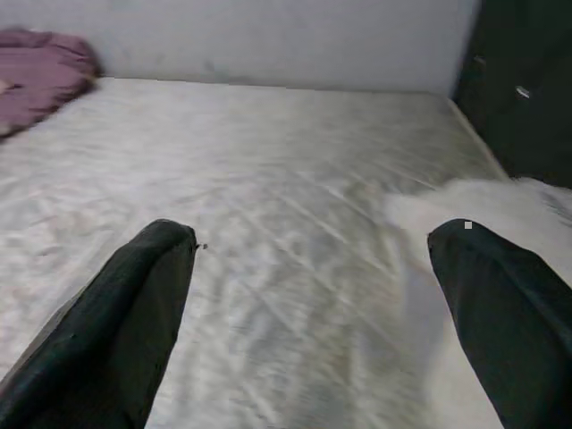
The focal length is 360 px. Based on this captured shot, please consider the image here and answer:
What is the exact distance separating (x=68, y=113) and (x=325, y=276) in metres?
0.929

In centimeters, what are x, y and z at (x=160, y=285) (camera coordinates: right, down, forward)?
(-2.7, 1.6, 7.7)

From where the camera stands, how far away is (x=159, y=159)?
849mm

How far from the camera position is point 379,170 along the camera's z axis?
82.4 cm

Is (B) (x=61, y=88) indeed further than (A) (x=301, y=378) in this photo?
Yes

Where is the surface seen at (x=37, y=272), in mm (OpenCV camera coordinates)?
(-390, 97, 570)

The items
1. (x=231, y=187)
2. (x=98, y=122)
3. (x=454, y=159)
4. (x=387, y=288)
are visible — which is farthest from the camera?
(x=98, y=122)

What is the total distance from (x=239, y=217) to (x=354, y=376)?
347 millimetres

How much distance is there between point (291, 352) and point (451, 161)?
0.620 metres

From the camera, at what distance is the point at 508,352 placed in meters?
0.072

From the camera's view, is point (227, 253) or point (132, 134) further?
point (132, 134)

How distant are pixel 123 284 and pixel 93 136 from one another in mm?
1013

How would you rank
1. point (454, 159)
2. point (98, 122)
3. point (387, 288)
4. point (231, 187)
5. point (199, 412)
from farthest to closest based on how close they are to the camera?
point (98, 122) > point (454, 159) > point (231, 187) > point (387, 288) > point (199, 412)

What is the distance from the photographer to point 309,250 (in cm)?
61.6

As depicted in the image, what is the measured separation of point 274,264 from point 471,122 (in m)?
0.745

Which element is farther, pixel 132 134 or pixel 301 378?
pixel 132 134

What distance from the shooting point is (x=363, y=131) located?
97.3cm

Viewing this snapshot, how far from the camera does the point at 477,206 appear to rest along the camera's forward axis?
48.5cm

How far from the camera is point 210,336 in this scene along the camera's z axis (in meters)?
0.483

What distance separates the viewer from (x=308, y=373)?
0.448 meters

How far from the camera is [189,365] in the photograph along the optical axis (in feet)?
1.477

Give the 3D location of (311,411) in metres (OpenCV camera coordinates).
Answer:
(0.027, 0.227, 0.412)

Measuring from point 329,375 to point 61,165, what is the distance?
741 mm
